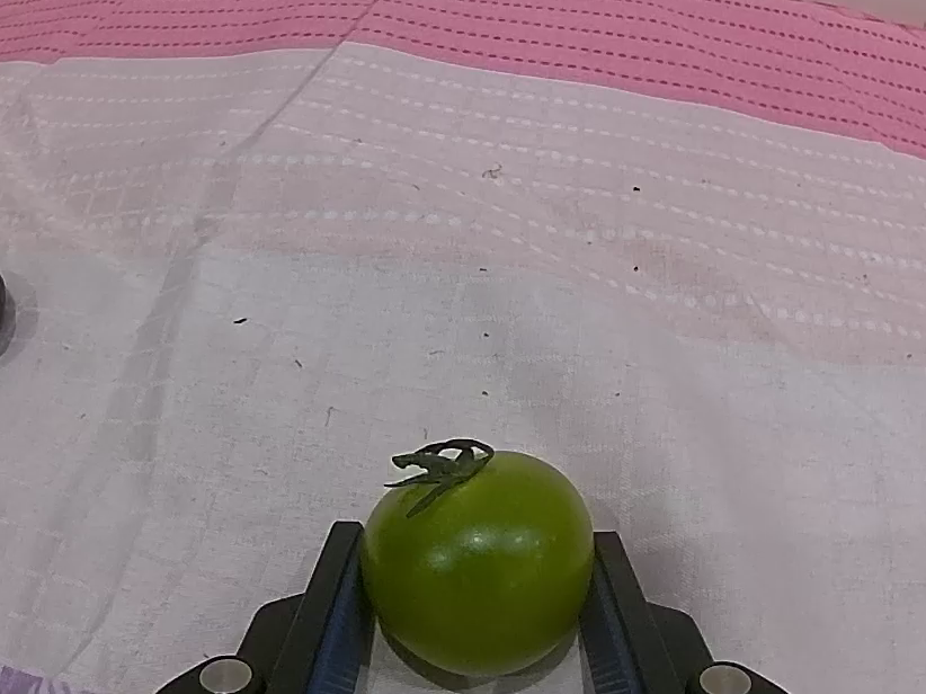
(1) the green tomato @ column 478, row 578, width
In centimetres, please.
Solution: around 4 cm
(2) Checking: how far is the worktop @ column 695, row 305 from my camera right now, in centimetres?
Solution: around 17 cm
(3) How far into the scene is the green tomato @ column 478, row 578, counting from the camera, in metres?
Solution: around 0.10 m
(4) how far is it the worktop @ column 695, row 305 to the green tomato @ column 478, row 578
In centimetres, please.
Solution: around 11 cm
